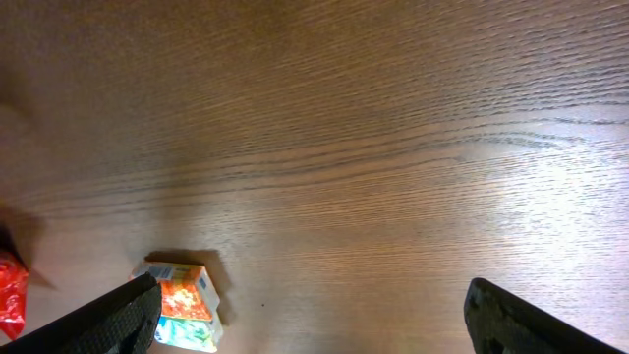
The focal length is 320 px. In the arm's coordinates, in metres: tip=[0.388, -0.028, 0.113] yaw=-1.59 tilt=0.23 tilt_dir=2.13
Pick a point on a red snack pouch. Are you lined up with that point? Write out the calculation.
Red snack pouch: pixel (14, 266)
Spot straight below the gripper: (351, 131)
Offset right in the image ≈ -0.368 m
Offset up in the image ≈ -0.197 m
Image right, in the arm's axes = (cos(yaw), sin(yaw)) = (cos(-1.59), sin(-1.59)) = (-0.019, -1.000)
Image up, in the arm's axes = (-sin(yaw), cos(yaw)) = (1.000, -0.019)
Move = offset right × image right + offset up × image up = -0.368 × (-0.019, -1.000) + (-0.197) × (1.000, -0.019) = (-0.190, 0.372) m
Goal = tip + move = (0.388, -0.028) + (-0.190, 0.372) = (0.198, 0.344) m
Length of the move = √((-0.190)² + 0.372²) = 0.418 m
Lined up (within 0.02 m)? 0.418 ≥ 0.02, so no
